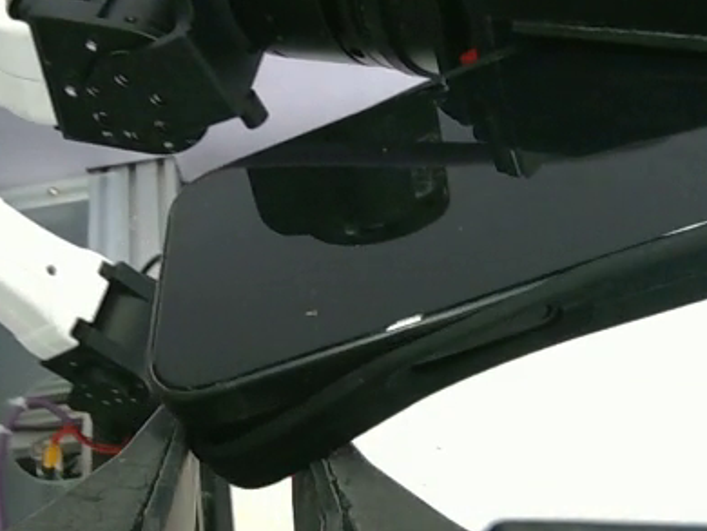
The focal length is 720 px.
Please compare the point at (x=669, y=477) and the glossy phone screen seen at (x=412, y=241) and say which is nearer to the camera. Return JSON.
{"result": "glossy phone screen seen at (x=412, y=241)"}
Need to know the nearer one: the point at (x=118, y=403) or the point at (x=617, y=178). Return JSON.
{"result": "point at (x=617, y=178)"}
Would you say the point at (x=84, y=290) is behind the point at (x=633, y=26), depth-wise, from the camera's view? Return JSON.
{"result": true}
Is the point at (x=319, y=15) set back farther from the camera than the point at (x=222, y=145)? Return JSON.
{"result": false}
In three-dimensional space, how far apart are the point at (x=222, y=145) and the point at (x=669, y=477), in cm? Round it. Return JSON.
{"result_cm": 50}
